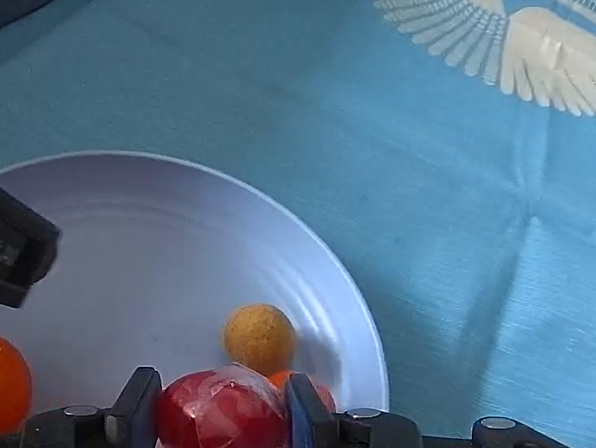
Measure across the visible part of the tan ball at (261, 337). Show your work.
Real size ≈ 2.7 cm
Opposite edges: (226, 322), (294, 351)
Size in the image = sqrt((294 - 226)^2 + (351 - 322)^2) = 74 px
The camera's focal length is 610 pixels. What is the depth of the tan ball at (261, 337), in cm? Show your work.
Depth = focal length * real size / size in the image = 610 * 2.7 / 74 = 22.3 cm
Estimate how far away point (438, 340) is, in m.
0.25
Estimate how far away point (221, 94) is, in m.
0.33
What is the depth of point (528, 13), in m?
0.44
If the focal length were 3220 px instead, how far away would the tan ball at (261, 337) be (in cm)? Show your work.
Depth = focal length * real size / size in the image = 3220 * 2.7 / 74 = 117.5 cm
